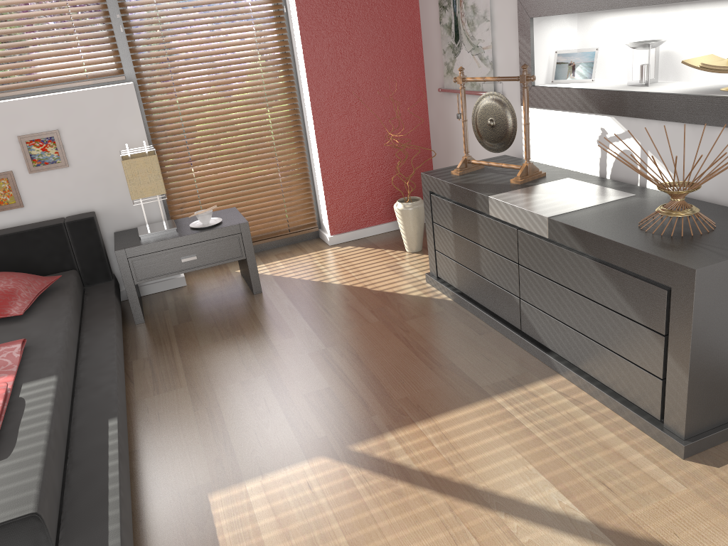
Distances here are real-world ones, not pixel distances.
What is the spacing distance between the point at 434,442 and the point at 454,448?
75 mm

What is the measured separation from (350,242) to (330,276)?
588 millimetres

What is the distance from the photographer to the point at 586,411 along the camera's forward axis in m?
2.18

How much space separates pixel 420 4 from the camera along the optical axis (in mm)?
3958

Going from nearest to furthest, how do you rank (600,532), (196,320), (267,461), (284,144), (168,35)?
1. (600,532)
2. (267,461)
3. (196,320)
4. (168,35)
5. (284,144)

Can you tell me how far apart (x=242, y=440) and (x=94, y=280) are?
1.70m

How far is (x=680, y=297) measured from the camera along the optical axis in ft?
5.84

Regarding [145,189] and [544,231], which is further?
[145,189]

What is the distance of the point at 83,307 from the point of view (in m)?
3.20

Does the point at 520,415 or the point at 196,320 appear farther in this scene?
the point at 196,320

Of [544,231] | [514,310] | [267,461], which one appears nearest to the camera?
[267,461]

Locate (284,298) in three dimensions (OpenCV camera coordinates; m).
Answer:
(-0.44, 0.14, 3.46)

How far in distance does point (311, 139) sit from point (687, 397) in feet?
9.37

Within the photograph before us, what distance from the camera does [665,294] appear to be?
183 cm

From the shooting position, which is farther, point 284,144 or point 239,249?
point 284,144

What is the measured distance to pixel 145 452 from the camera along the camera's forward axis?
2279mm

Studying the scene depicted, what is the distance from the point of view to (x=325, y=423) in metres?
2.31

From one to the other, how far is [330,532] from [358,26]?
3.07m

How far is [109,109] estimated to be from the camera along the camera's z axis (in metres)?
3.43

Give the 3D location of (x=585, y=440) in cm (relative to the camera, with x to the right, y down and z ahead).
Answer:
(72, 54, 204)

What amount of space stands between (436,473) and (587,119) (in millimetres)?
1713

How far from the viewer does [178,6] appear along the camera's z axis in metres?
3.64

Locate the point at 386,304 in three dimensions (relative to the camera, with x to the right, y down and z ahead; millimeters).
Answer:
(114, 162, 3223)
